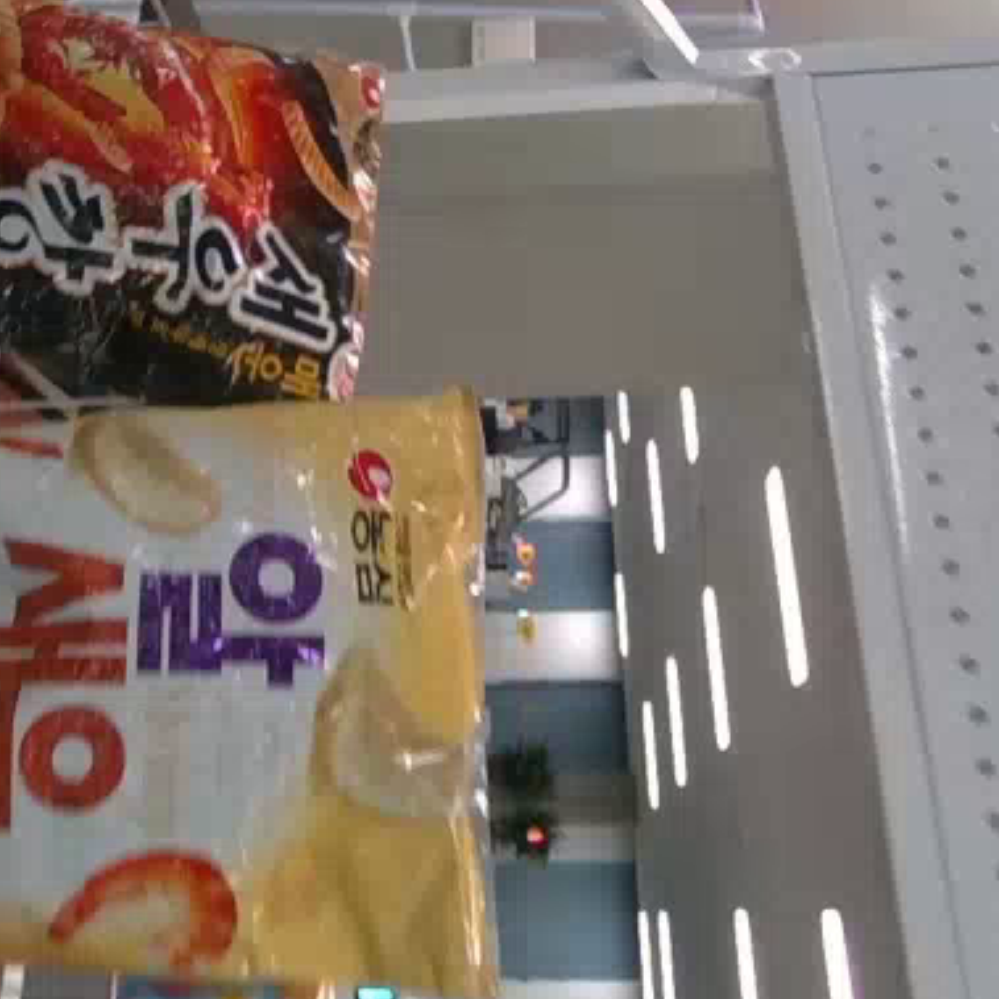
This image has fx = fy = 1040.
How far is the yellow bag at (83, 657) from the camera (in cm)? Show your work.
Actual size ~ 15.7 cm
Edges: (78, 421), (91, 969)
Size in pixels = sqrt((91 - 78)**2 + (969 - 421)**2) = 548 px
Depth = focal length * actual size / size in pixels = 1040 * 15.7 / 548 = 29.8 cm
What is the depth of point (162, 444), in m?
0.315
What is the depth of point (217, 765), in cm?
28.4
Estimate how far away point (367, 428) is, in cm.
33.2
